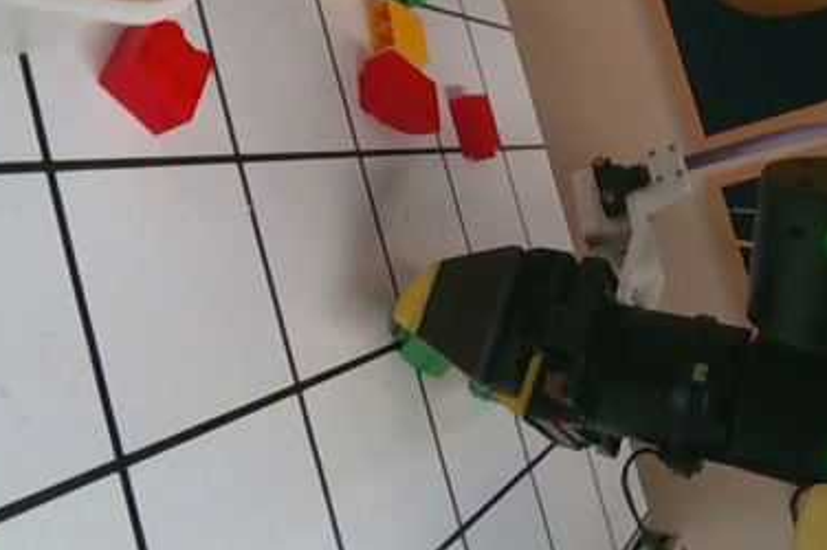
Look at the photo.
Does the red lego located at (152, 73) have to move left or right to be centred horizontally in the picture? Answer: Right.
Considering only width, is the red lego located at (152, 73) narrow enough to pass between fingers opened to 2 cm? Yes or no? Answer: No.
